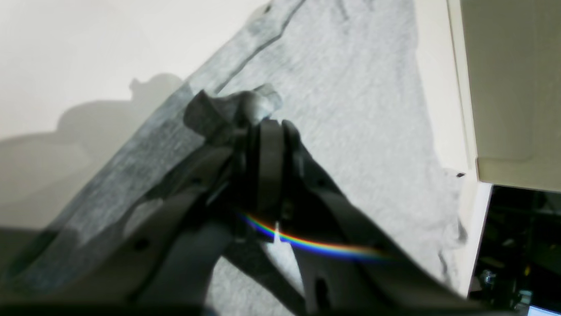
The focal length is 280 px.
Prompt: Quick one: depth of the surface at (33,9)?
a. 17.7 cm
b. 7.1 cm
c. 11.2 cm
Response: c

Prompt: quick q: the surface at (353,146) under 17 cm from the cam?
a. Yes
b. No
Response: b

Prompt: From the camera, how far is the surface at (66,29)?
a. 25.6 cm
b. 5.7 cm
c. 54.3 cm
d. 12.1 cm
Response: d

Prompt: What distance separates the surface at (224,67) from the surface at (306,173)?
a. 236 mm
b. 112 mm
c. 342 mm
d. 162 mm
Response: b

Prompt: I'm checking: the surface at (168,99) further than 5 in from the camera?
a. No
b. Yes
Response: b

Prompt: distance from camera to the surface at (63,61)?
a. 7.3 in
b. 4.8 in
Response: b

